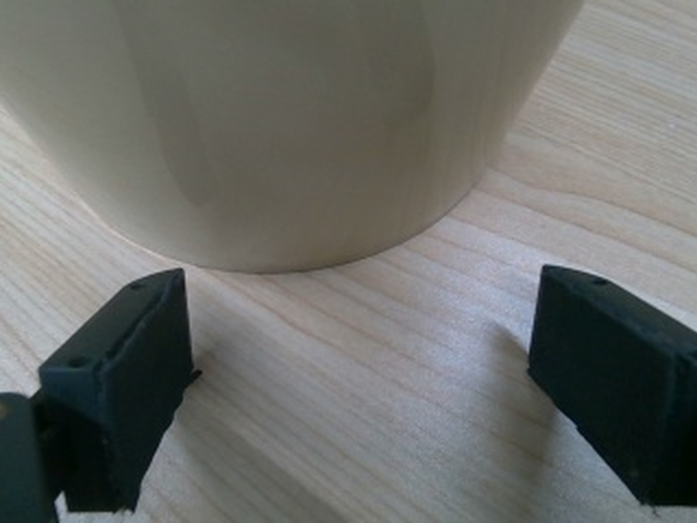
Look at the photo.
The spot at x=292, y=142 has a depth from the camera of 75 mm.
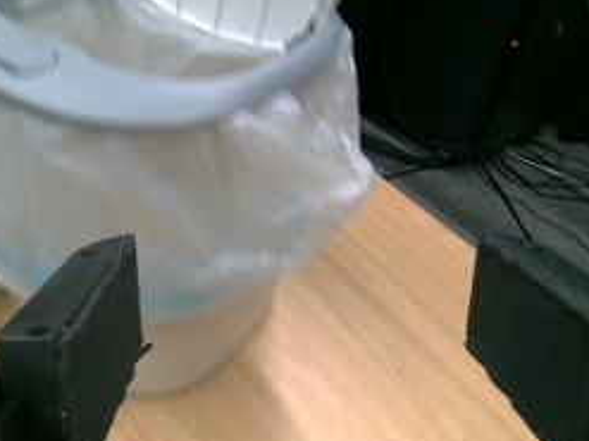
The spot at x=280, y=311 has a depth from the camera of 450 mm.
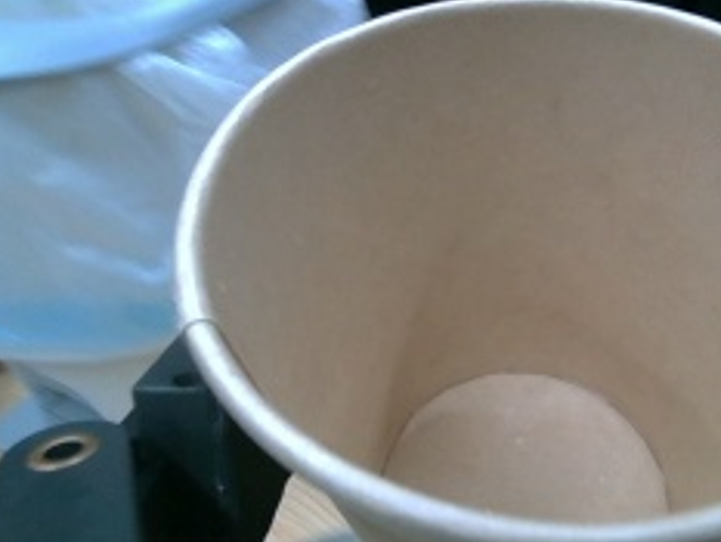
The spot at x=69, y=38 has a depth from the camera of 236 mm.
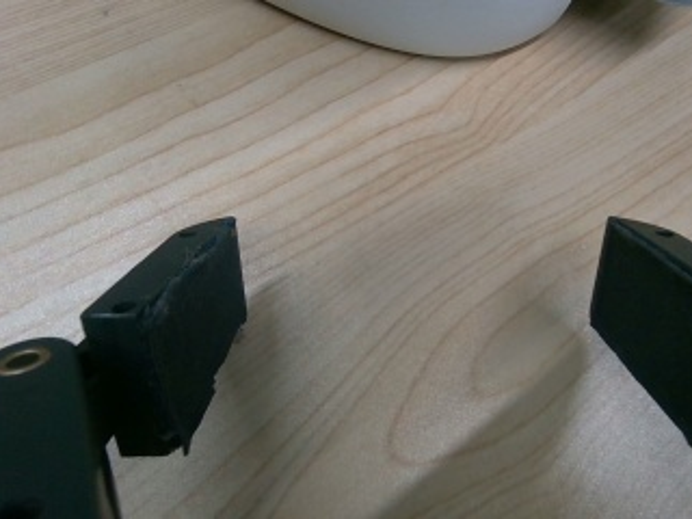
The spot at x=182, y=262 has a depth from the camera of 76 mm.
